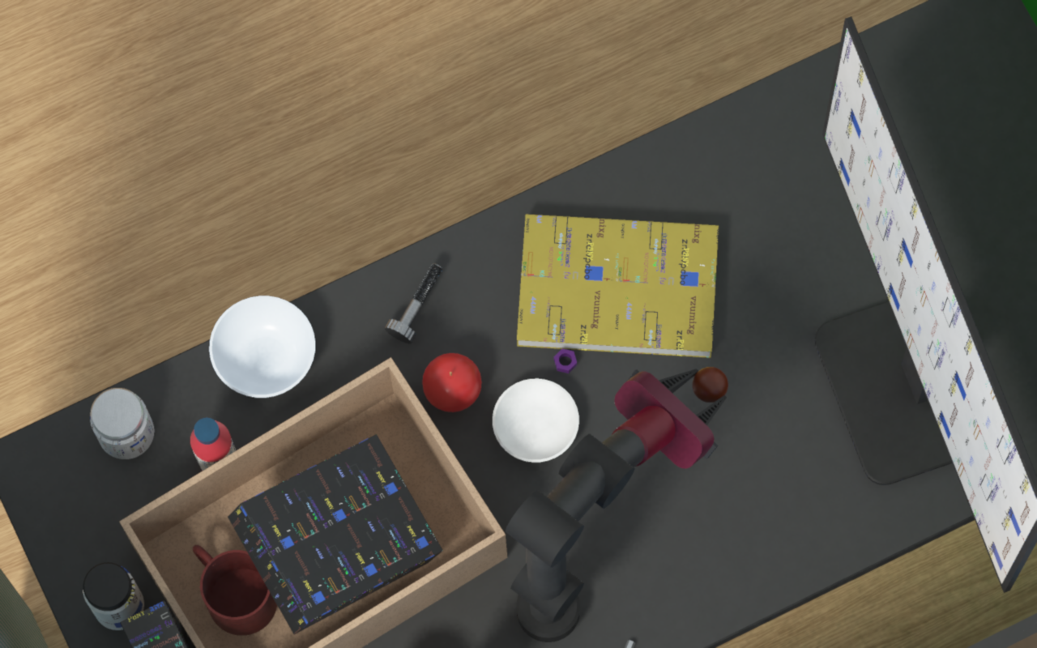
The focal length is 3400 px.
Tell me how far into the scene the ball at <710, 384> sits, measured from the camera. Roughly is fine.
402 cm
Tell me how far into the scene point <454, 401> sits, measured from the camera. Roughly is fine.
415 cm
Tell me how far into the scene the jar at <112, 594> sits, measured from the camera. Roughly is fine.
403 cm
Tell me how far into the scene the mug at <235, 592> sits, measured from the camera. Roughly is fine.
414 cm
Tell me how far into the scene the bowl at <262, 347> sits, measured from the camera. Roughly is fine.
423 cm
Tell me how far into the scene point <138, 551> sits, measured from the camera. Roughly is fine.
404 cm
Which of point <125, 569> and point <610, 146> is at the front, depth-wise?
point <125, 569>
